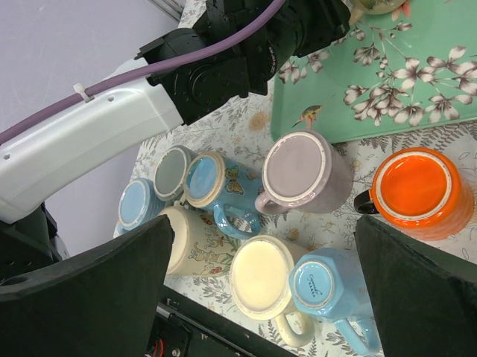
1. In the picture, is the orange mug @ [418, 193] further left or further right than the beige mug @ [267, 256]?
Right.
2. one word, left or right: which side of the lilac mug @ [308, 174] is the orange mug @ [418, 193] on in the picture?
Right.
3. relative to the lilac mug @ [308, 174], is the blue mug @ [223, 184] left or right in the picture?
Left.
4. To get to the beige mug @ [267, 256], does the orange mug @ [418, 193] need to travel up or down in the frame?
Down.
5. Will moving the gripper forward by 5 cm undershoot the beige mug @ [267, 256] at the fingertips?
Yep.
